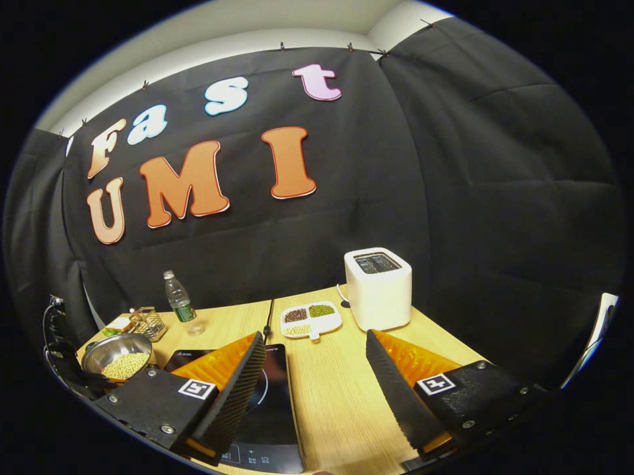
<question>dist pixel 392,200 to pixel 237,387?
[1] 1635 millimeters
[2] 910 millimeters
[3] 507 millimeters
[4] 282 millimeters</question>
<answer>[2]</answer>
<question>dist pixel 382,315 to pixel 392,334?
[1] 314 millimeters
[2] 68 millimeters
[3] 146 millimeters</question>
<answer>[2]</answer>
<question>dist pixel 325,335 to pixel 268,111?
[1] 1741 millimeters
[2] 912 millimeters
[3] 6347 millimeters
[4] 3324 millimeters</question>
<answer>[2]</answer>
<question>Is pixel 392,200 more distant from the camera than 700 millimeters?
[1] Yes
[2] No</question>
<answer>[1]</answer>
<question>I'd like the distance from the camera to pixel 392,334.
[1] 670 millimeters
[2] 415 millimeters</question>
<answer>[2]</answer>
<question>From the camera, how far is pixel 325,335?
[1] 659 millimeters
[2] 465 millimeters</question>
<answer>[2]</answer>
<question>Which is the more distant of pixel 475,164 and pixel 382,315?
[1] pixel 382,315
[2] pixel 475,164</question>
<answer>[2]</answer>
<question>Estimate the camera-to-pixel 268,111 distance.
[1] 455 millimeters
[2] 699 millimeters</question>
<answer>[2]</answer>
